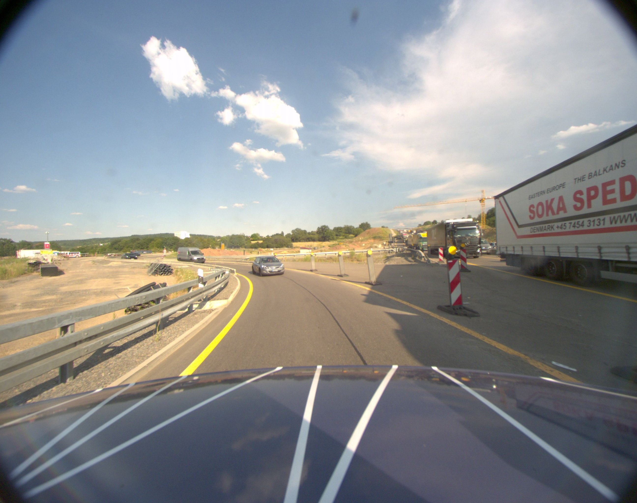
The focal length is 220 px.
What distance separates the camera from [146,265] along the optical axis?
33.0 metres

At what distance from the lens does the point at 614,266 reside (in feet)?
18.8

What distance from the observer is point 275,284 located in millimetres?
12499

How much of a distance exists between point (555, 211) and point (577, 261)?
1904 millimetres

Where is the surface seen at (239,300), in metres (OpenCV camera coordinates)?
(-3.12, 1.81, 8.70)

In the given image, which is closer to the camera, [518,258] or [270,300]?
[270,300]

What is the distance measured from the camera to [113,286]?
18943 millimetres

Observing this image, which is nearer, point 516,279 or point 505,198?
point 516,279

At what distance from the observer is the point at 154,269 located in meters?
24.0

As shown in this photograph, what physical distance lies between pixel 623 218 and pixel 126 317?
427 inches

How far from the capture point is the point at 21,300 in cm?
1424

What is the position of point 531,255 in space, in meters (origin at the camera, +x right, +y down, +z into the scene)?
(8.65, 0.06, 9.13)

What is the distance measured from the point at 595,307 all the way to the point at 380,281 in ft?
22.7

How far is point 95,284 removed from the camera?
64.1 feet

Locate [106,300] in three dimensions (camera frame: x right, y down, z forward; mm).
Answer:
(-13294, 2929, 13952)

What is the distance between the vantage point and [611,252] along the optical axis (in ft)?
18.9

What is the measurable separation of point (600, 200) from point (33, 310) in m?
24.5

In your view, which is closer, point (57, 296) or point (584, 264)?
point (584, 264)

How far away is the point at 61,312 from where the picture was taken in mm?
11605

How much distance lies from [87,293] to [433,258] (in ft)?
106

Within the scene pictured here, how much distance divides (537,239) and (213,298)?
42.9 feet

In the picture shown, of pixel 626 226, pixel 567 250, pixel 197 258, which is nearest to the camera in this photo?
pixel 626 226

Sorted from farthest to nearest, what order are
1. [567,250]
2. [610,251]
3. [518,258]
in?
[518,258], [567,250], [610,251]
